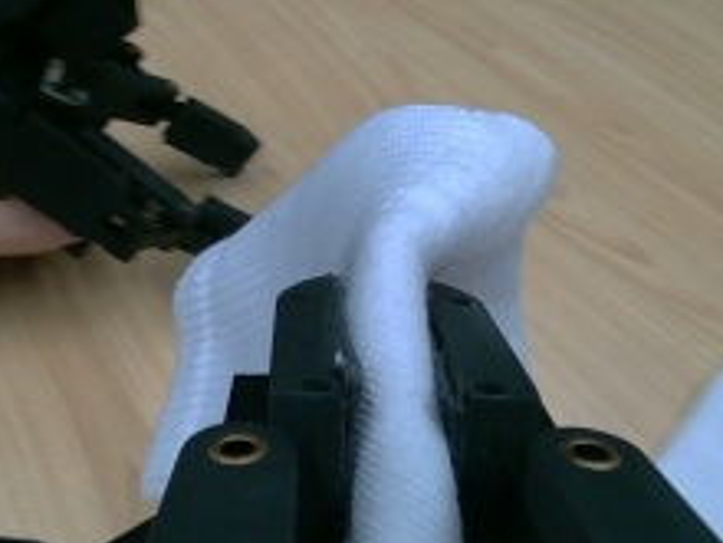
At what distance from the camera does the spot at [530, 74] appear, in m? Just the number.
0.409
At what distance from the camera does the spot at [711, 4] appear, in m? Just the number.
0.469
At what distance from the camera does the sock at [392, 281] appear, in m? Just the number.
0.097
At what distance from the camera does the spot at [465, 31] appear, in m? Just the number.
0.440
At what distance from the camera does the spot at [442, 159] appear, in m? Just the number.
0.116
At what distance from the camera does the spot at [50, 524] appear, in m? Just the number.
0.216
